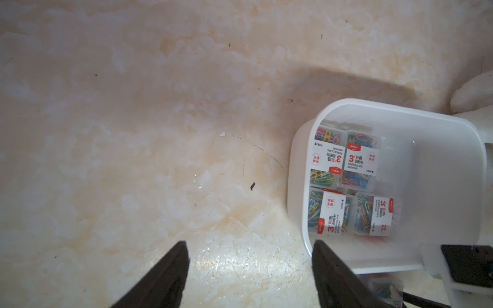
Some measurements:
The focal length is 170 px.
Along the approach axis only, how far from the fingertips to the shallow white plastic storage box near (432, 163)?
0.166 m
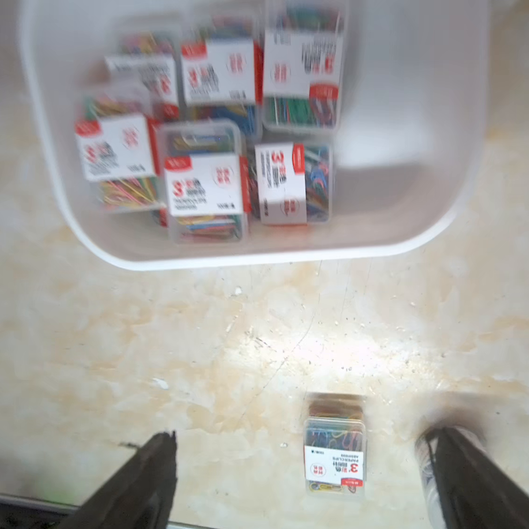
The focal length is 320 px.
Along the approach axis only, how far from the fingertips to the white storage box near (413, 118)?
0.175 m
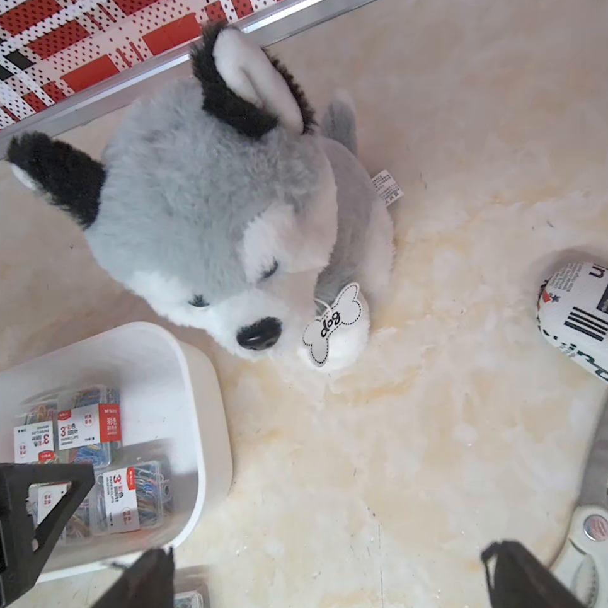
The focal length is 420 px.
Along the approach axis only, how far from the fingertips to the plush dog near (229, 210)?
0.101 m
